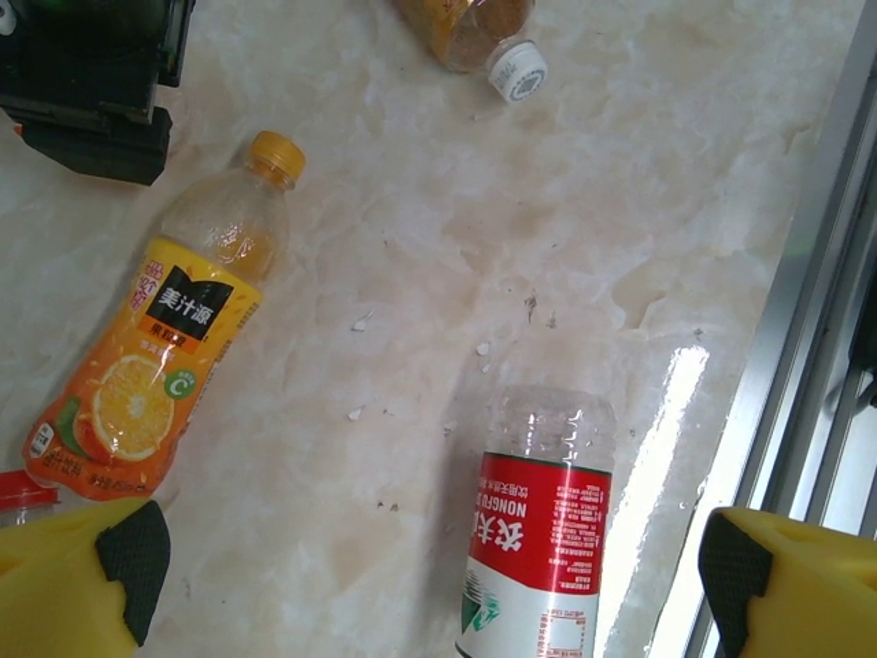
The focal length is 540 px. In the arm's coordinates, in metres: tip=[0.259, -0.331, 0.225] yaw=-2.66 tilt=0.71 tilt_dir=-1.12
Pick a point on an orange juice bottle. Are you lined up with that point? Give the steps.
Orange juice bottle: at (151, 357)
Spot straight below the gripper: (421, 492)
Offset right in the image ≈ -0.129 m
Offset up in the image ≈ 0.062 m
Image right, in the arm's axes = (cos(yaw), sin(yaw)) = (cos(-2.66), sin(-2.66)) = (-0.886, -0.463)
Image up, in the arm's axes = (-sin(yaw), cos(yaw)) = (0.463, -0.886)
Move = offset right × image right + offset up × image up = -0.129 × (-0.886, -0.463) + 0.062 × (0.463, -0.886) = (0.143, 0.005) m
Goal = tip + move = (0.259, -0.331) + (0.143, 0.005) = (0.402, -0.326) m
Length of the move = √(0.143² + 0.005²) = 0.143 m
Lined up (within 0.02 m)? 0.143 ≥ 0.02, so no
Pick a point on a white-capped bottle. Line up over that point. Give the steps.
White-capped bottle: at (480, 34)
Spot straight below the gripper: (421, 492)
Offset right in the image ≈ 0.030 m
Offset up in the image ≈ 0.258 m
Image right, in the arm's axes = (cos(yaw), sin(yaw)) = (cos(-2.66), sin(-2.66)) = (-0.886, -0.463)
Image up, in the arm's axes = (-sin(yaw), cos(yaw)) = (0.463, -0.886)
Move = offset right × image right + offset up × image up = 0.030 × (-0.886, -0.463) + 0.258 × (0.463, -0.886) = (0.093, -0.242) m
Goal = tip + move = (0.259, -0.331) + (0.093, -0.242) = (0.352, -0.573) m
Length of the move = √(0.093² + (-0.242)²) = 0.259 m
Lined up before moving (within 0.02 m)? 0.259 ≥ 0.02, so no
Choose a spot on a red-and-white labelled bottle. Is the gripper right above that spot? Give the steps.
Red-and-white labelled bottle: at (541, 535)
Spot straight below the gripper: (421, 492)
Offset right in the image ≈ 0.052 m
Offset up in the image ≈ -0.015 m
Image right, in the arm's axes = (cos(yaw), sin(yaw)) = (cos(-2.66), sin(-2.66)) = (-0.886, -0.463)
Image up, in the arm's axes = (-sin(yaw), cos(yaw)) = (0.463, -0.886)
Move = offset right × image right + offset up × image up = 0.052 × (-0.886, -0.463) + (-0.015) × (0.463, -0.886) = (-0.053, -0.011) m
Goal = tip + move = (0.259, -0.331) + (-0.053, -0.011) = (0.206, -0.342) m
Length of the move = √((-0.053)² + (-0.011)²) = 0.054 m
Lined up (within 0.02 m)? 0.054 ≥ 0.02, so no
